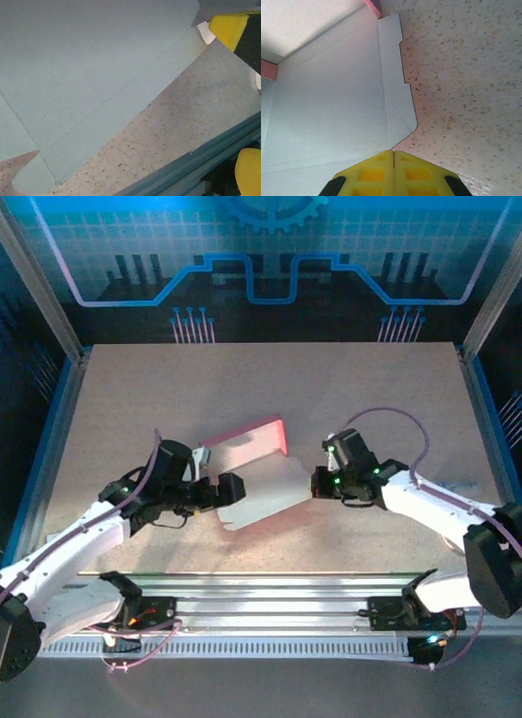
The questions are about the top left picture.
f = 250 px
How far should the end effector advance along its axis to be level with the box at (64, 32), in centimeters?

About 13.0 cm.

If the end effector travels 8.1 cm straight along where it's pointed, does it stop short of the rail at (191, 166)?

yes

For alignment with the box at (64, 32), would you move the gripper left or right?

I'm going with left.

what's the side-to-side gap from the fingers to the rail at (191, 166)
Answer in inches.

Close to 4.8 in right.

